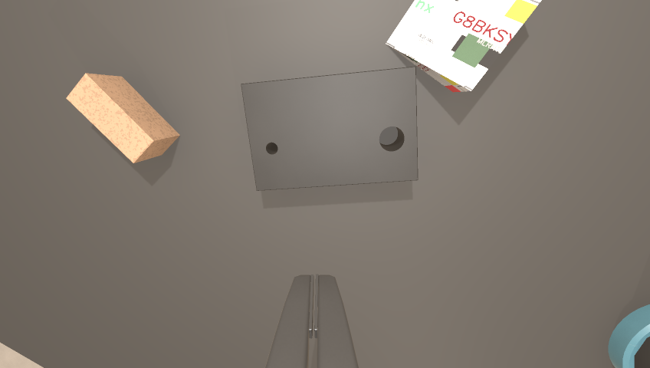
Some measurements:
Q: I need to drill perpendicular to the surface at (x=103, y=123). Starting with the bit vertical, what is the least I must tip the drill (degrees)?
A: 0
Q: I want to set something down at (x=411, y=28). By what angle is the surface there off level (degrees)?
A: 32
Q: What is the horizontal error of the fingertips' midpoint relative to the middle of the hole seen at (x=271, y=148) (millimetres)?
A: 61
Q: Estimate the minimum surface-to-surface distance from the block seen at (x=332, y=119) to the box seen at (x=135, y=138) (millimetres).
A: 73
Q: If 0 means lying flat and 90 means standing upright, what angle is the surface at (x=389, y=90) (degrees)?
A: 0
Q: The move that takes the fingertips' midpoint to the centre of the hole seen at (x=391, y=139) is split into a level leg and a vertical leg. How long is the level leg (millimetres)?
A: 66
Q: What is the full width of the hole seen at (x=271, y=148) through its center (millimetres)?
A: 9
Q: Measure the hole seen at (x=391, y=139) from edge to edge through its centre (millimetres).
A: 18
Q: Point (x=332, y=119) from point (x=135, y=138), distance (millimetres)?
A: 153
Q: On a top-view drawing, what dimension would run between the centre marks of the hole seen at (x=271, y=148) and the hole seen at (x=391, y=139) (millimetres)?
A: 91
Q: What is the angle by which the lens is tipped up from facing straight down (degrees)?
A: 16
